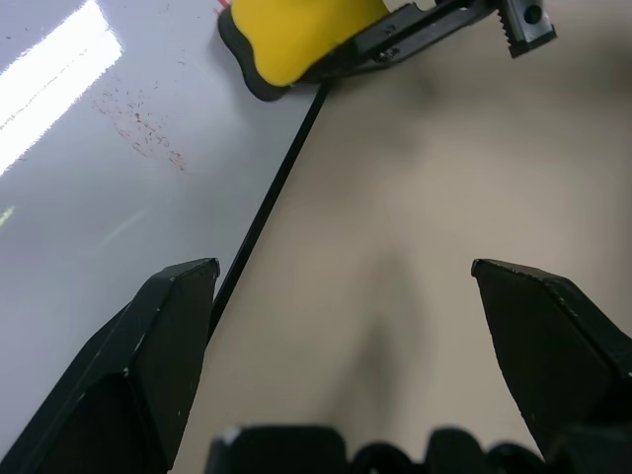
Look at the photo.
distance between the surface at 132,100 and the surface at 137,322 = 118 mm
distance between the surface at 604,379 and the surface at 376,342 = 94 mm
distance between the surface at 123,115 and the surface at 516,280 = 146 mm
the surface at 132,100 distance from lens = 152 mm
